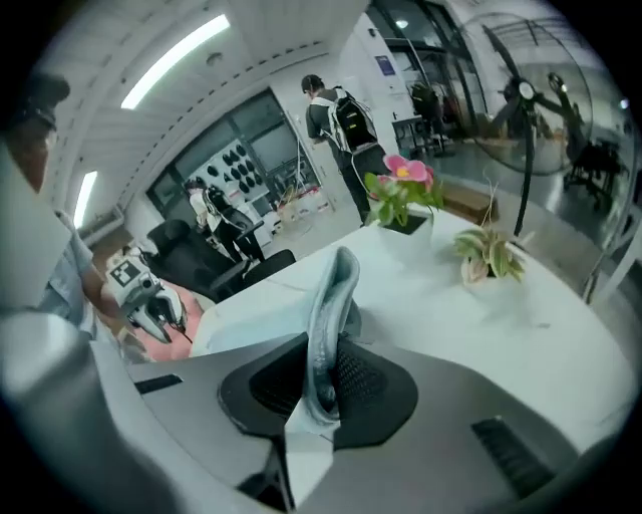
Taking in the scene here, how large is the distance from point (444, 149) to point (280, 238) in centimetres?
363.7

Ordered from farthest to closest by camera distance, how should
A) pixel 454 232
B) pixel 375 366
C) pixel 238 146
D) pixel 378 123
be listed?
pixel 238 146 > pixel 378 123 > pixel 454 232 > pixel 375 366

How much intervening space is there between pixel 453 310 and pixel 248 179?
3365 millimetres

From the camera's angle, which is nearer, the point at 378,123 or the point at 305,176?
the point at 378,123

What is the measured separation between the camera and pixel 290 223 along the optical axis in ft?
8.652

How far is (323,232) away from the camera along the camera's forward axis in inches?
84.77

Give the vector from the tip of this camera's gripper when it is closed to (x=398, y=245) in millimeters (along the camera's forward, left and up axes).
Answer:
(112, -124, 76)

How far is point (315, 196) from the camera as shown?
2.394m

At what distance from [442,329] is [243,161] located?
3425 millimetres

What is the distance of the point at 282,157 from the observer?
247.8 cm

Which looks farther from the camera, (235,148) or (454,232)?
(235,148)

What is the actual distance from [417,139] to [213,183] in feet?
13.633

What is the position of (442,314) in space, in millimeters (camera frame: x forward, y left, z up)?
(151, -148, -67)

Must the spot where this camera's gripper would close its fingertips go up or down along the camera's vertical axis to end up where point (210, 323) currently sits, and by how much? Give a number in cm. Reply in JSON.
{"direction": "down", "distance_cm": 11.5}

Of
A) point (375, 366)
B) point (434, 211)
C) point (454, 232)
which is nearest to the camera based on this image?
point (375, 366)

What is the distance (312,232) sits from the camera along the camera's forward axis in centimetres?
229.0

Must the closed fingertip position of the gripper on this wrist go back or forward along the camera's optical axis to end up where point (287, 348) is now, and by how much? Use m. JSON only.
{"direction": "back", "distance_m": 0.028}

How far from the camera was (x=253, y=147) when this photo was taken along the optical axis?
7.559 ft

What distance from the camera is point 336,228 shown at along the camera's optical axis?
2090mm

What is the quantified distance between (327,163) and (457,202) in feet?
5.977

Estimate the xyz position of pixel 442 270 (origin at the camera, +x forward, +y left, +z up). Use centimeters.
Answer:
(19.2, -18.0, -1.5)

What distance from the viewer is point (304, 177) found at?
267.7 cm

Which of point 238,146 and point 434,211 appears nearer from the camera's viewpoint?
point 434,211

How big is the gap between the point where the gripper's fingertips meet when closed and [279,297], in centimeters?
21.3

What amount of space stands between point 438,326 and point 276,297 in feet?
0.932

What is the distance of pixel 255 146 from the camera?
7.553 ft

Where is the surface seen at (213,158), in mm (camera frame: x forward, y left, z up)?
(2237, 2120, 1987)
